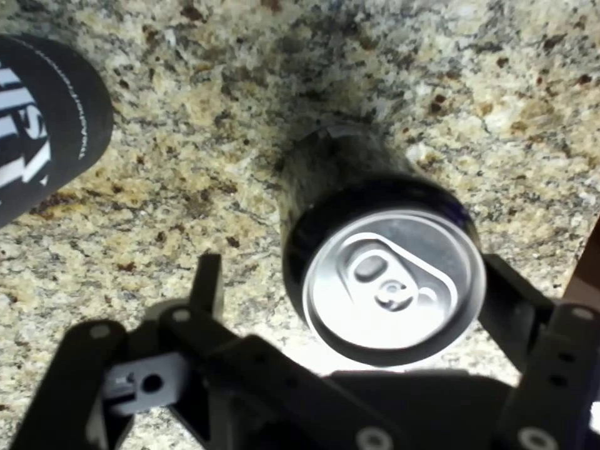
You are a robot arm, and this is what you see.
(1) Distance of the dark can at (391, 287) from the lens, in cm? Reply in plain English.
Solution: Measured from the camera, the dark can at (391, 287) is 13.8 centimeters away.
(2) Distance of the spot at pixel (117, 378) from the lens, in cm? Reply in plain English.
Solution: Measured from the camera, the spot at pixel (117, 378) is 9.9 centimeters away.
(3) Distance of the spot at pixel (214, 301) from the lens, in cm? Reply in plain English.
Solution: Measured from the camera, the spot at pixel (214, 301) is 12.5 centimeters away.
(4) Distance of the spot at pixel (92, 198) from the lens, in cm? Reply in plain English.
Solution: Measured from the camera, the spot at pixel (92, 198) is 24.6 centimeters away.
